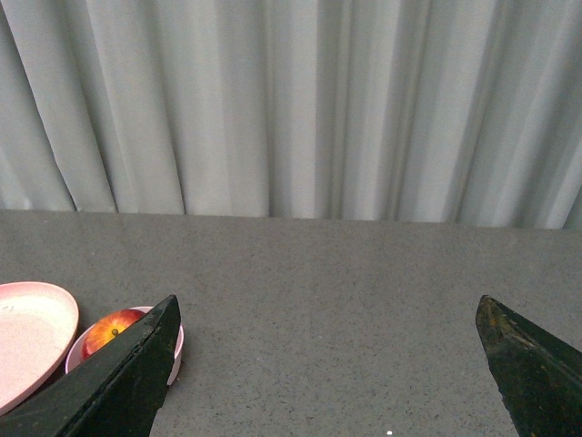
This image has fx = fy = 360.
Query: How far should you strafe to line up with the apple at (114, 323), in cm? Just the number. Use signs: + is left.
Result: +20
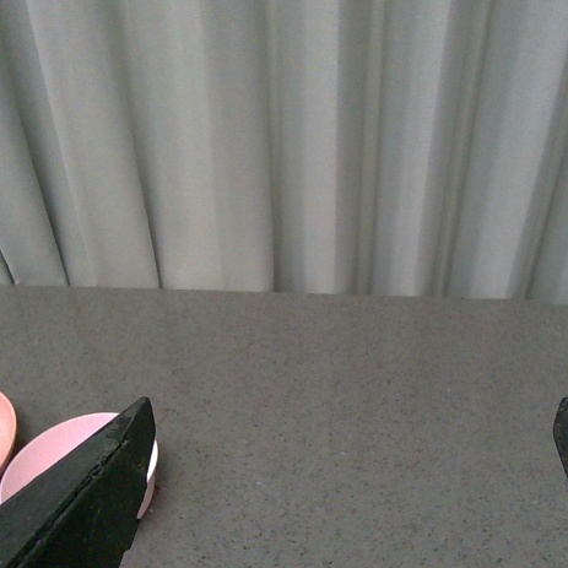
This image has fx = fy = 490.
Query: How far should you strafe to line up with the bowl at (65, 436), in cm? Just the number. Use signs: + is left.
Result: +23
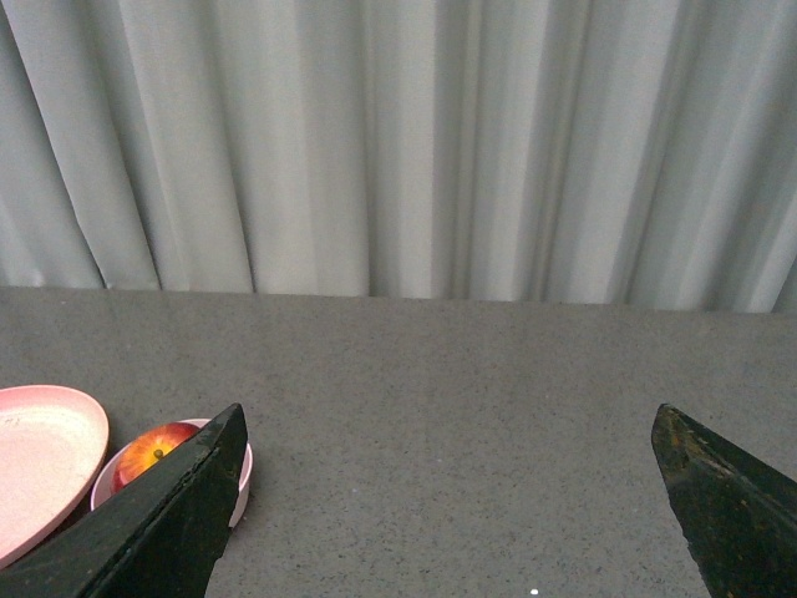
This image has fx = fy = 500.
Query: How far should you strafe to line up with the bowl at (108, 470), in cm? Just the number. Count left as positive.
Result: +25
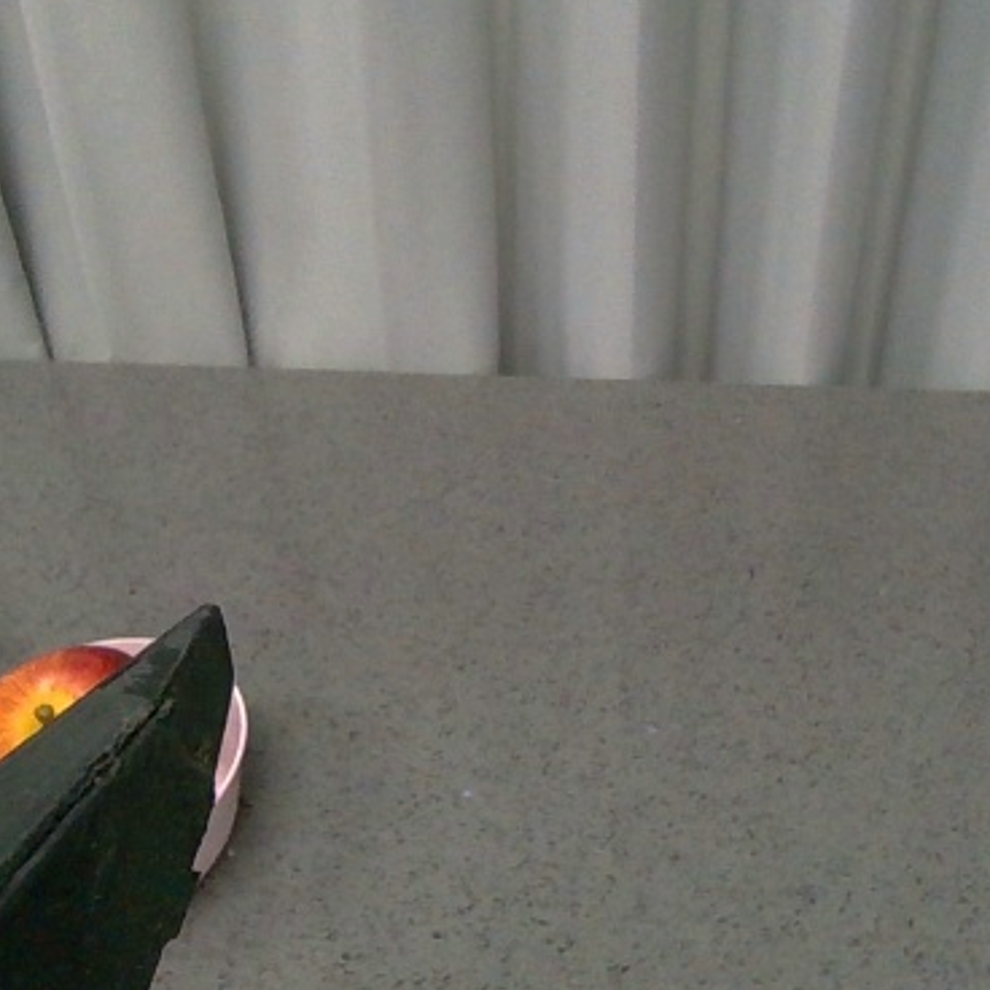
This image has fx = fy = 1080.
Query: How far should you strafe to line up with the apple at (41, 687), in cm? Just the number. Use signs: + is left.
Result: +20
